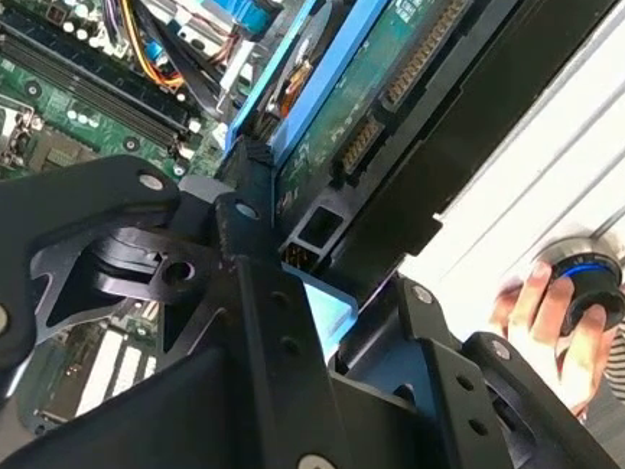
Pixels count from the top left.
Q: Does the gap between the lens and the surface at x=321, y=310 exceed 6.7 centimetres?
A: Yes.
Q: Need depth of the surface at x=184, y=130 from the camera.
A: 38.5 centimetres.
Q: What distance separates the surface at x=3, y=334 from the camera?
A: 6.4 centimetres.
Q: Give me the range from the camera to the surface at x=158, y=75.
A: 34.2 centimetres.
